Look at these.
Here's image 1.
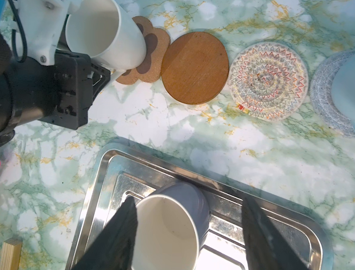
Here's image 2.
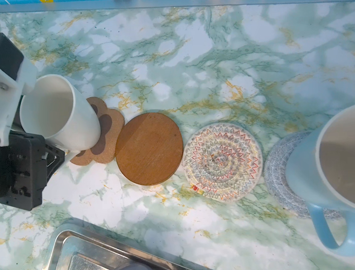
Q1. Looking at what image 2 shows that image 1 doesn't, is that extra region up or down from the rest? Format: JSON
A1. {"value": "up"}

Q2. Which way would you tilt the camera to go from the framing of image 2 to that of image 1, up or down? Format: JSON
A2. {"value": "down"}

